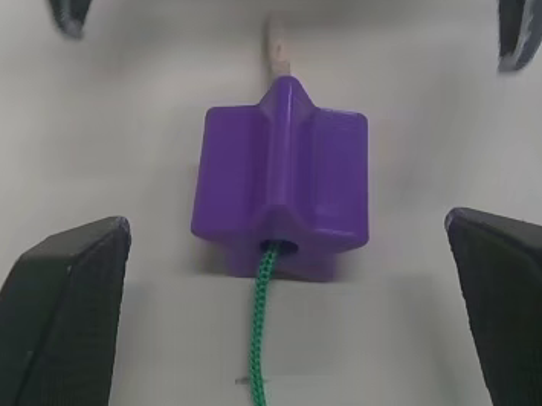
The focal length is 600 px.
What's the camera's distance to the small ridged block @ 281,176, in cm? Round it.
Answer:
Its depth is about 10 cm.
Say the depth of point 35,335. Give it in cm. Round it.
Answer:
The camera is 6 cm from point 35,335.
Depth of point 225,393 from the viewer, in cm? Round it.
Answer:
Looks like 10 cm.
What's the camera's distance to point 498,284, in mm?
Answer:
I'd say 84 mm.
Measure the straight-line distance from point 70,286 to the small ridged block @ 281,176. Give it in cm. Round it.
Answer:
Roughly 4 cm in a straight line.
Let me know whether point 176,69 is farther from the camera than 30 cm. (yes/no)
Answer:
No.
